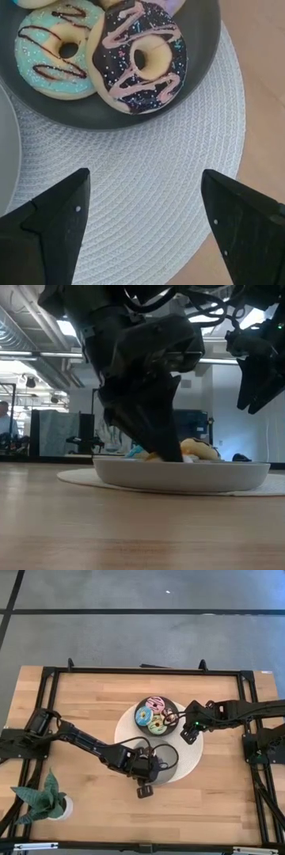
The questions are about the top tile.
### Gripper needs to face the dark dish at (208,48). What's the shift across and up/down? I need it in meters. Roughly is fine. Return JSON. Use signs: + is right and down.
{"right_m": 0.06, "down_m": -0.06}

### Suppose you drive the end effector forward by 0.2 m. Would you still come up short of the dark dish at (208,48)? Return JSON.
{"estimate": false}

